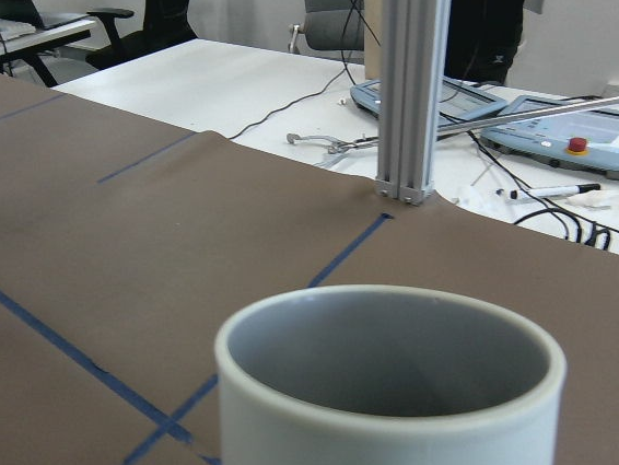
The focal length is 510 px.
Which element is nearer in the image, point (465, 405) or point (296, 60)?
point (465, 405)

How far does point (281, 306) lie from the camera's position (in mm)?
140

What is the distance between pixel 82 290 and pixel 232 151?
1.089ft

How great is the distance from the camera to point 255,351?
131 millimetres

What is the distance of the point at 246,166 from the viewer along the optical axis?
0.743m

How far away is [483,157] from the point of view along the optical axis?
914 mm

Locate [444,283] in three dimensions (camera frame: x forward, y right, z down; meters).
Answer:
(0.508, 0.136, 0.052)

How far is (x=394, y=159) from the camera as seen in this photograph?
1.943 ft

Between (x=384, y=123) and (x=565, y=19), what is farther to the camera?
(x=565, y=19)

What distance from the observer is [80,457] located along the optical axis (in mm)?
380

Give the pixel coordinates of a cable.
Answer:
(273,112)

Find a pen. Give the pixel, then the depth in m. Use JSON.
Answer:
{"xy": [541, 193], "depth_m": 0.790}

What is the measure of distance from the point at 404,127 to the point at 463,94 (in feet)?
1.922

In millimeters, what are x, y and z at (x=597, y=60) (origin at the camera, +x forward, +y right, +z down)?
(2106, 1204, -718)

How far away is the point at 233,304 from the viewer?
506 millimetres

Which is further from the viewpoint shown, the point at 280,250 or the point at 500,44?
the point at 500,44

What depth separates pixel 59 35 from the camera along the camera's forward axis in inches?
77.07

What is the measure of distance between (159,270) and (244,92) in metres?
0.820

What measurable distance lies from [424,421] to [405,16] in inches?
19.04
